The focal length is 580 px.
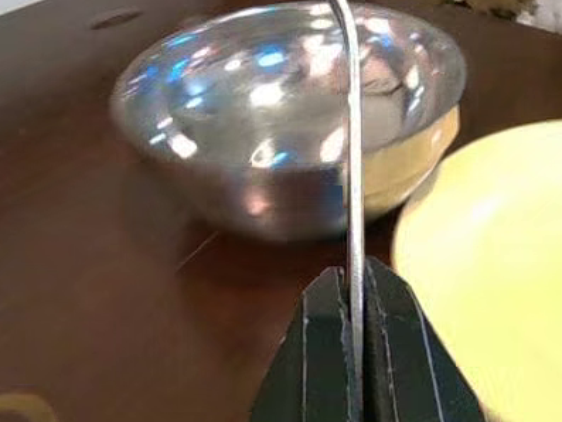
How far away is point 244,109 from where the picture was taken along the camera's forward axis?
0.327m

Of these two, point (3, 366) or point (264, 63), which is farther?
point (264, 63)

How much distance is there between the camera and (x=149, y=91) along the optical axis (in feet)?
1.010

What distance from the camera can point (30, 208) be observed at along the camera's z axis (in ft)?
1.098

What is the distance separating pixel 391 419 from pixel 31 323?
234 millimetres

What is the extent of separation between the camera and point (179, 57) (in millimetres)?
321

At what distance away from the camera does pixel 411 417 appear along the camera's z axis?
0.069 m

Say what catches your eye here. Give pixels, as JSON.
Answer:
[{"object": "silver metal spoon", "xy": [354, 123]}]

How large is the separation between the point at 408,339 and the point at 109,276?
22.5 cm

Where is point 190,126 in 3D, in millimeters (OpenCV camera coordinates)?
(-49, -46, 316)

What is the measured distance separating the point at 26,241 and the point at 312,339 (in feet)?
0.887

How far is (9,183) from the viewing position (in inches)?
14.21

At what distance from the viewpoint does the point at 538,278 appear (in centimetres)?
25.3

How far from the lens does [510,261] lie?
0.856ft

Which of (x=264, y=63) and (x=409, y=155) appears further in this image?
(x=264, y=63)

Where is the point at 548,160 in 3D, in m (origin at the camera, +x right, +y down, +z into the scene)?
(0.137, -0.026, 0.292)

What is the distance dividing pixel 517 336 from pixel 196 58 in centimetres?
21.8
